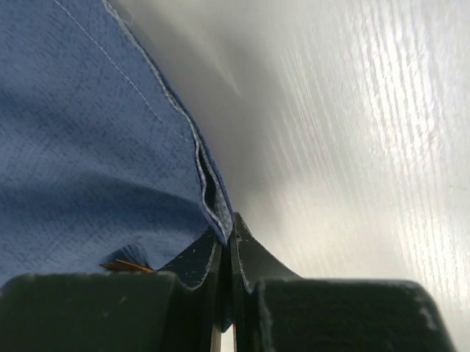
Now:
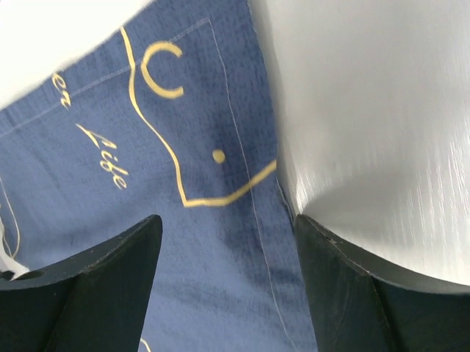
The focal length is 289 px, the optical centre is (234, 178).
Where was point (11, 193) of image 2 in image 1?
out of view
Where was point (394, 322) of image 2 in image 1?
on the gripper
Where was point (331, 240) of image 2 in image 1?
on the gripper
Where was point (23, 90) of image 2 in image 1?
out of view
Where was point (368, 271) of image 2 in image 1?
on the gripper
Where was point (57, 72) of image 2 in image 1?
out of view
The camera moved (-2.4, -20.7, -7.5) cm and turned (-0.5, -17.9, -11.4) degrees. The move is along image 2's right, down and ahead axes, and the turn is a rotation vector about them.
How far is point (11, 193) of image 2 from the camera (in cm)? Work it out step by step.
In image 1: out of view, so can't triangulate
Depth ≈ 38.3 cm
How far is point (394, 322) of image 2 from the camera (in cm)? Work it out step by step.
In image 1: it moves with the camera, so can't triangulate
Depth ≈ 5.9 cm
